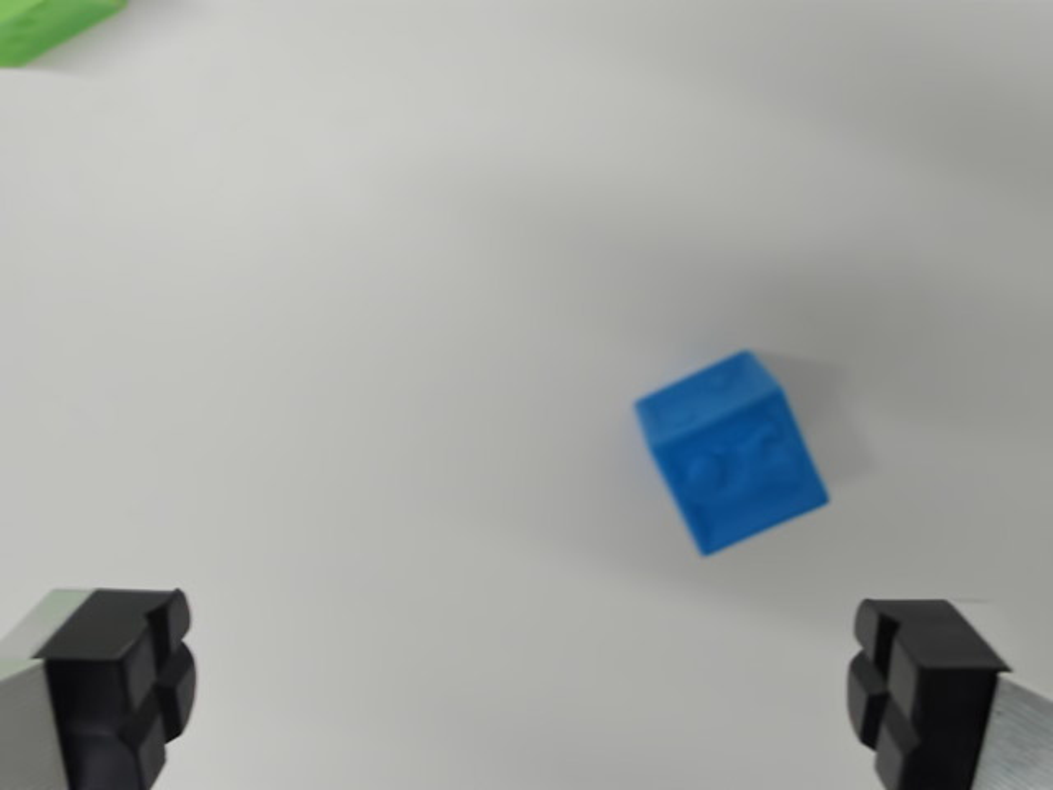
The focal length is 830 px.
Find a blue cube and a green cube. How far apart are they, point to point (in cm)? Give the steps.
Blue cube: pixel (721, 432), depth ≈ 31.5 cm
Green cube: pixel (35, 25), depth ≈ 28.9 cm
Offset in the image plane ≈ 28.1 cm
Depth offset = 31.5 − 28.9 = 2.6 cm
Distance = √(offset in the image plane² + depth offset²) = √(28.1² + 2.6²) = 28.2 cm
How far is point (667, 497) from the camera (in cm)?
37.5
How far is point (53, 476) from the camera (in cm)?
36.9
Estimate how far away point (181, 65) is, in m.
0.32
